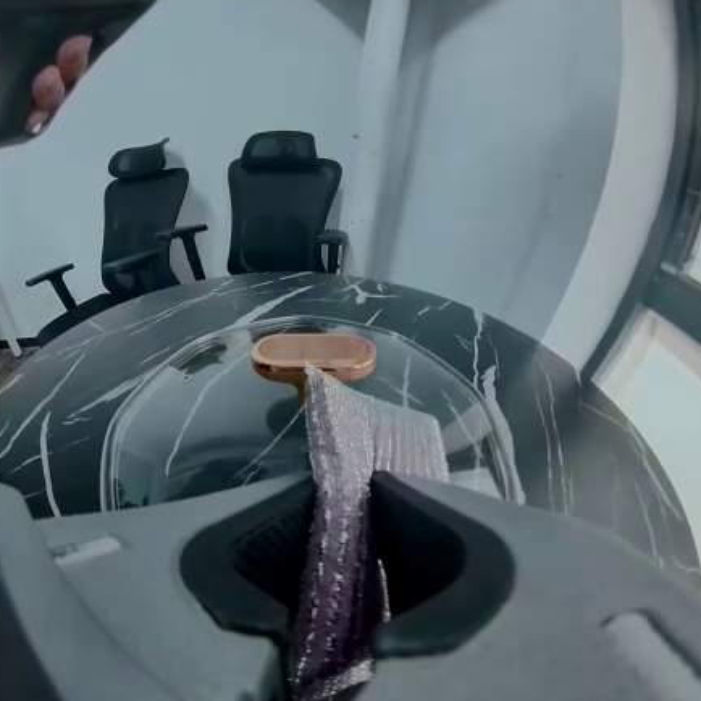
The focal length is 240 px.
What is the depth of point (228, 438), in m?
0.159
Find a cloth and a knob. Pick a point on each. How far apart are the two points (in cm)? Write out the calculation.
Cloth: pixel (359, 454), depth ≈ 10.4 cm
Knob: pixel (314, 357), depth ≈ 13.6 cm
Offset across the image ≈ 4.9 cm
Depth offset = 13.6 − 10.4 = 3.2 cm
Total distance = √(offset across the image² + depth offset²) = √(4.9² + 3.2²) = 5.9 cm
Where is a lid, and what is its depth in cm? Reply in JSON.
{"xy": [189, 419], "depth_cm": 16.5}
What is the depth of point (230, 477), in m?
0.136
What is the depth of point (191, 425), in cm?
16.1
